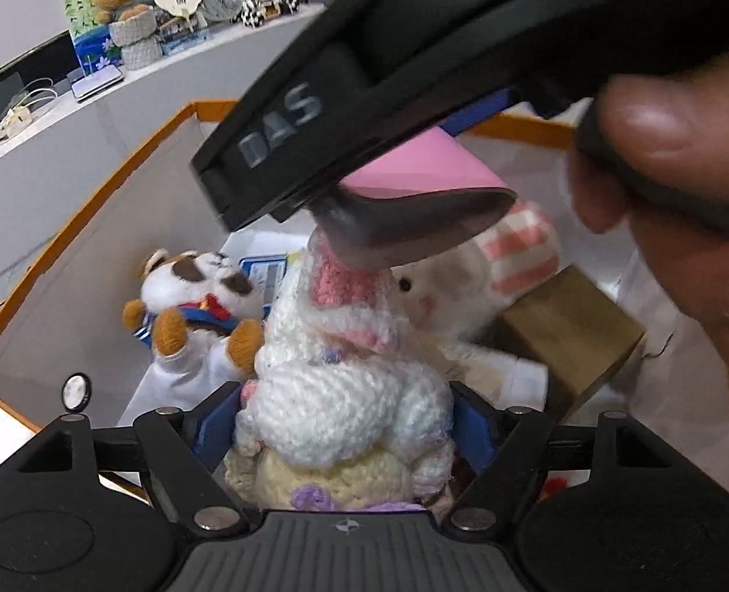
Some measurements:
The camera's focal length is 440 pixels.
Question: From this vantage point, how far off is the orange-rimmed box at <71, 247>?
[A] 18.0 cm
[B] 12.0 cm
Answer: [A]

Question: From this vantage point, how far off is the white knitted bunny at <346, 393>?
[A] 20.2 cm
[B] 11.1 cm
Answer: [B]

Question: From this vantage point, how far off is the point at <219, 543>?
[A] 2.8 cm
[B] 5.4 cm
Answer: [B]

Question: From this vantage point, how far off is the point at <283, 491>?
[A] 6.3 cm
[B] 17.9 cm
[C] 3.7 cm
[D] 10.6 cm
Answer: [D]

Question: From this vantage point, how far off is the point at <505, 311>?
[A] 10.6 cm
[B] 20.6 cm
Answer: [B]

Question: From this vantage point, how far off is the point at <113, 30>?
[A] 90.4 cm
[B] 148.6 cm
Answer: [A]

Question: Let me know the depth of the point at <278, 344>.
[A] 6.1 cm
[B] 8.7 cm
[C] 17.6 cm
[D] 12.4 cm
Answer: [D]

